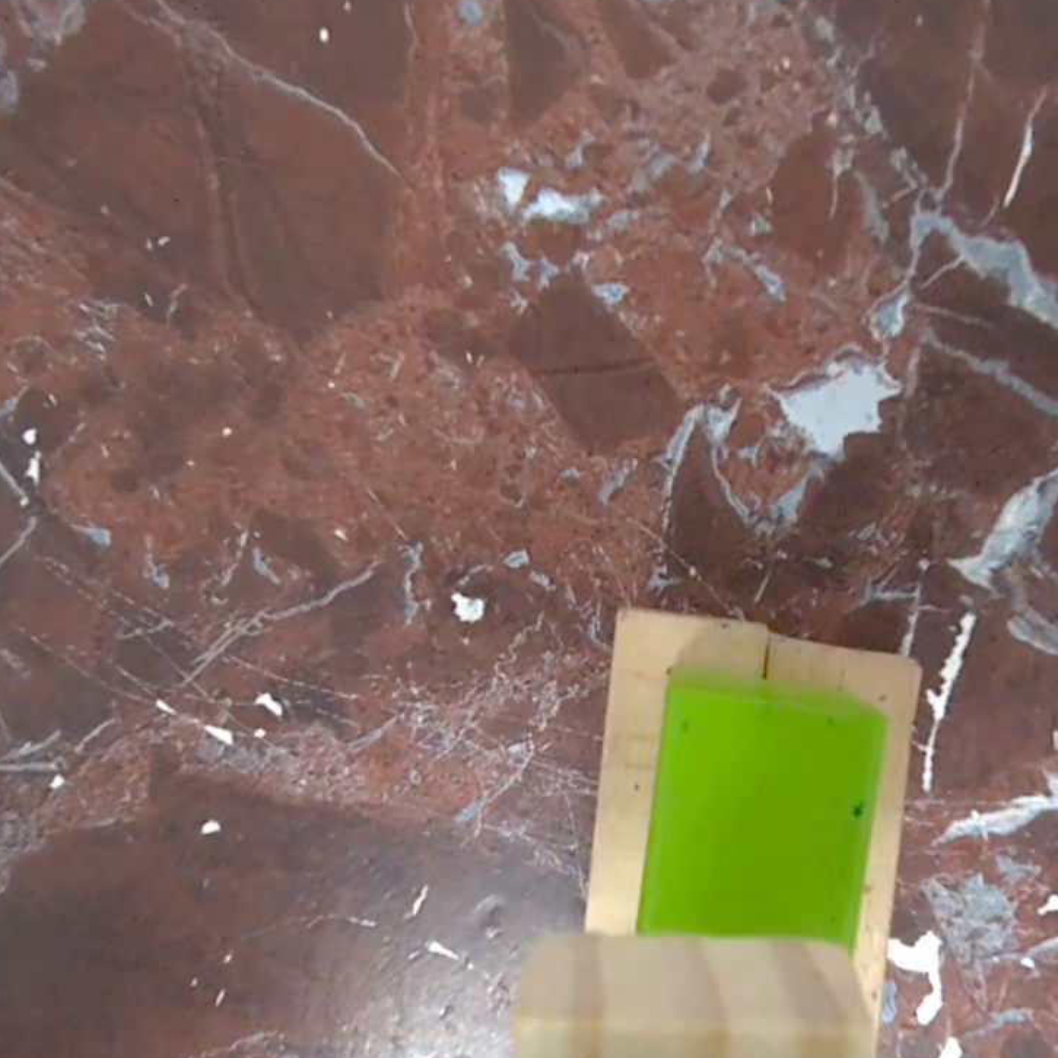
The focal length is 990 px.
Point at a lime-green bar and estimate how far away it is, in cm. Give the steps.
Location: (771, 758)
Edge pixels: (654, 800), (871, 826)
Span in pixels = √((871 - 654)² + (826 - 800)²) = 219 px
Real span ≈ 2.8 cm
Depth = focal length × real span / span in pixels = 990 × 2.8 / 219 = 12.7 cm
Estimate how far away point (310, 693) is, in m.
0.19
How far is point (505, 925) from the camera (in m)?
0.19
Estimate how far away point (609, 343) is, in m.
0.18
